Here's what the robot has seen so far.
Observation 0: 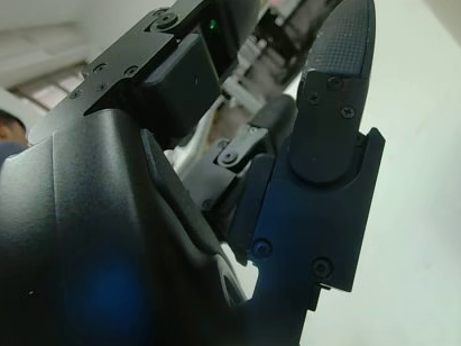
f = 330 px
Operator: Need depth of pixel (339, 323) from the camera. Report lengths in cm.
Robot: 21.1 centimetres.
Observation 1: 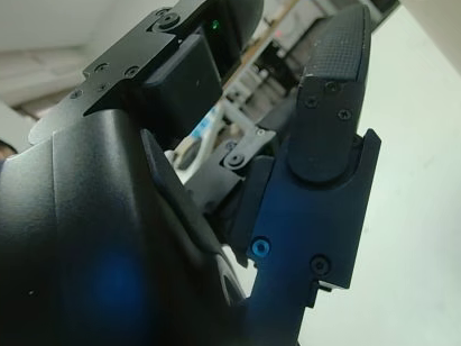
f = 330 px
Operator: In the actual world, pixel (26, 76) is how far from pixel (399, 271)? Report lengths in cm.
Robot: 410.1 centimetres.
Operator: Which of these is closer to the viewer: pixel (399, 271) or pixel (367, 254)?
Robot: Pixel (399, 271).
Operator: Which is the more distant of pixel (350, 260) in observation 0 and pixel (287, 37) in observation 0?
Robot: Pixel (287, 37) in observation 0.
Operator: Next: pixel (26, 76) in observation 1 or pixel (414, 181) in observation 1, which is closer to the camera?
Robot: Pixel (414, 181) in observation 1.
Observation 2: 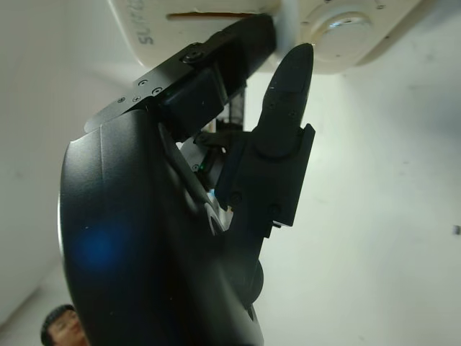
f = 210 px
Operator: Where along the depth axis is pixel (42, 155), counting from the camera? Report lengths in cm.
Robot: 85.5 centimetres.
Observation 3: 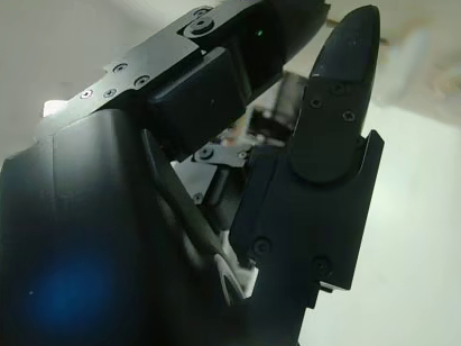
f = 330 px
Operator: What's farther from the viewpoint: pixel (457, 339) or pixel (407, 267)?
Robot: Pixel (407, 267).
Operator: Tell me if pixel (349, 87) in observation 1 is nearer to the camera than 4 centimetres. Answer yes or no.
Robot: No.
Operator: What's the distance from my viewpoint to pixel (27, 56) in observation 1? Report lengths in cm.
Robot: 367.1 centimetres.
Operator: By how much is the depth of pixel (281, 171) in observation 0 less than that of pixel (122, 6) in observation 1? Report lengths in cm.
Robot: 383.0 centimetres.
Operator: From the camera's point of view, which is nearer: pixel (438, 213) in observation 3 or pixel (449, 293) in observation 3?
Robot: Pixel (449, 293) in observation 3.
